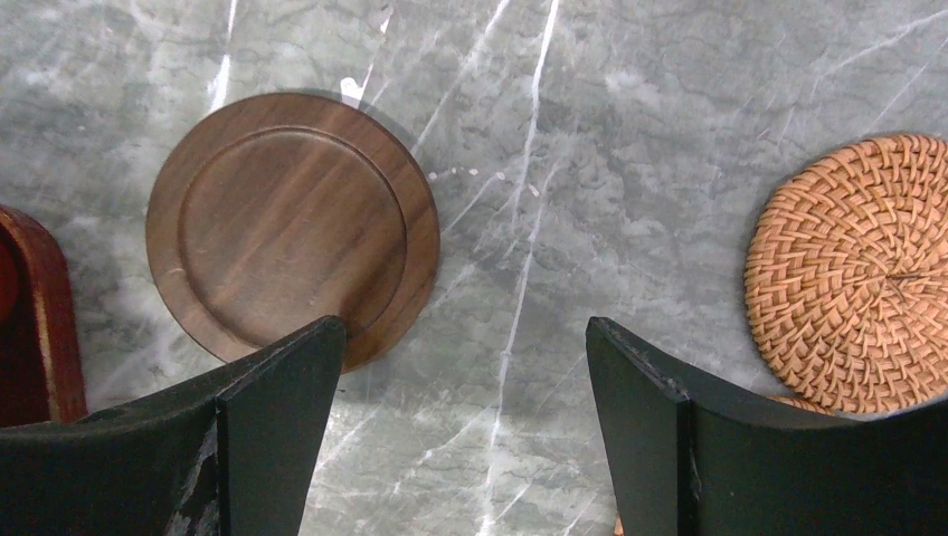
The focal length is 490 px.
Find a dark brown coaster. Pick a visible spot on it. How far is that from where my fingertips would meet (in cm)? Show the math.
Where the fingertips would meet: pixel (464, 326), depth ≈ 14.9 cm
Dark brown coaster: pixel (293, 229), depth ≈ 15.1 cm
Ahead = object depth - fingertip depth = 15.1 - 14.9 = 0.2 cm
Right of the fingertips ≈ -5.3 cm
Down from the fingertips ≈ -3.0 cm
Total distance = sqrt(ahead^2 + right^2 + down^2) = sqrt(0.2^2 + (-5.3)^2 + (-3.0)^2) = 6.1 cm
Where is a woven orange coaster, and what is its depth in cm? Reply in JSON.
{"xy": [856, 268], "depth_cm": 16.7}
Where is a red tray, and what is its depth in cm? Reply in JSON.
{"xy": [38, 323], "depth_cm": 13.3}
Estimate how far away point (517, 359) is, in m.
0.167
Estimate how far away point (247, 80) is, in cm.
15.0
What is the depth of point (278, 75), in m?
0.150
